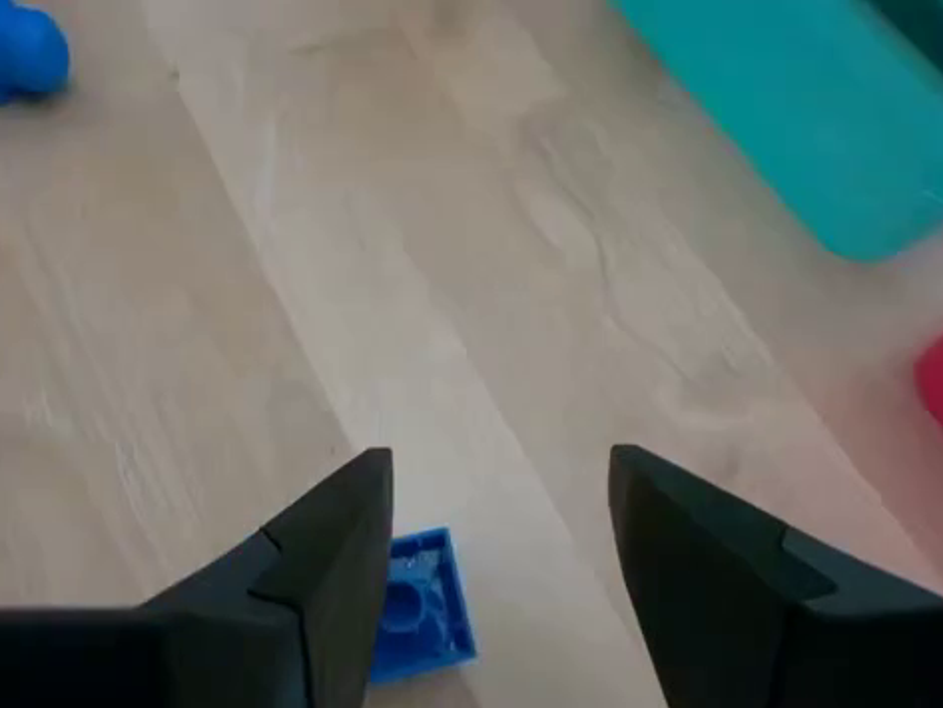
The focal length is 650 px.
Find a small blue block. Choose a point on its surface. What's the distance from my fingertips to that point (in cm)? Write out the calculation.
Where the fingertips would meet: pixel (503, 469), depth ~ 10.9 cm
Small blue block: pixel (419, 607), depth ~ 15.9 cm
Ahead = object depth - fingertip depth = 15.9 - 10.9 = 5.0 cm
Right of the fingertips ~ -1.6 cm
Down from the fingertips ~ 4.2 cm
Straight-line distance = sqrt(ahead**2 + right**2 + down**2) = sqrt(5.0**2 + (-1.6)**2 + 4.2**2) = 6.7 cm
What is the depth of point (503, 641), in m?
0.177
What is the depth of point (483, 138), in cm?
24.6
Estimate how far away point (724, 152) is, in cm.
25.3
